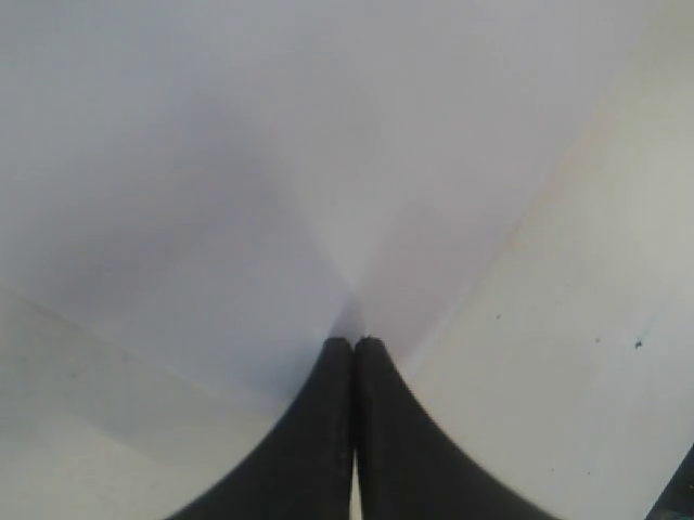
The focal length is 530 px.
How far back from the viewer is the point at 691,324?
198 millimetres

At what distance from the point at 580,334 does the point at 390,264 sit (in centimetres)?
7.9

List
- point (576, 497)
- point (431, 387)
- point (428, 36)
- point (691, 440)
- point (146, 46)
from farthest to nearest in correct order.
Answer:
point (691, 440) → point (576, 497) → point (431, 387) → point (428, 36) → point (146, 46)

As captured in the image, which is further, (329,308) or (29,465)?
(329,308)

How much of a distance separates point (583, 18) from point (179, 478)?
0.470 ft

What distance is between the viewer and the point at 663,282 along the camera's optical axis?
182 mm

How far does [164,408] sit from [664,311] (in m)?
0.17

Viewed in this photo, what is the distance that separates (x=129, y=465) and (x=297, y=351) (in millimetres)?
38

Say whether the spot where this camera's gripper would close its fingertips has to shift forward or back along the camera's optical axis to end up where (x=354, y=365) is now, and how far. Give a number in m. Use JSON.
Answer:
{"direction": "back", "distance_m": 0.018}

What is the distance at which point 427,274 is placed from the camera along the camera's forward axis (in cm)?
12.9

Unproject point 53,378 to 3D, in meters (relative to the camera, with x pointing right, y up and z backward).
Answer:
(-0.051, -0.025, -0.094)

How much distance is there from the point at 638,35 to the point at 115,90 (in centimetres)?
13.6

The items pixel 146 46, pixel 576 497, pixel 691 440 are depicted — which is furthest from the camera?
pixel 691 440

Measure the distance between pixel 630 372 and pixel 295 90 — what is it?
0.504 feet

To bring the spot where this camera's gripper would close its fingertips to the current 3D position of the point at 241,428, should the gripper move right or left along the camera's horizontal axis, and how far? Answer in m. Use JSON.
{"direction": "left", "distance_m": 0.023}

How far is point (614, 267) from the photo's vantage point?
0.17 metres

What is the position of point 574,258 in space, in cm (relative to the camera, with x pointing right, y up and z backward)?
(6.6, -0.7, -15.6)

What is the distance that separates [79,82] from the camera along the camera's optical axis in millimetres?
87

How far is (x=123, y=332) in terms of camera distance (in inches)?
3.86

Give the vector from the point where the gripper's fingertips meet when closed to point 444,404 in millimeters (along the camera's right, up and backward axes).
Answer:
(25, -13, -23)

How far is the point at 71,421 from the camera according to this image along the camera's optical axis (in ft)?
0.32

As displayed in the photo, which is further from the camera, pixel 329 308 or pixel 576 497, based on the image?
pixel 576 497

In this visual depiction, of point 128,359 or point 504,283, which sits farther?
point 504,283

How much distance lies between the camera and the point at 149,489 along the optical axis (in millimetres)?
106

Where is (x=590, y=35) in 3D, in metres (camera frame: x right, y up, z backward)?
(0.064, 0.052, -0.140)

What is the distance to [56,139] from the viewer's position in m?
0.09

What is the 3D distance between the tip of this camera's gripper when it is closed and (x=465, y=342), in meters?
0.04
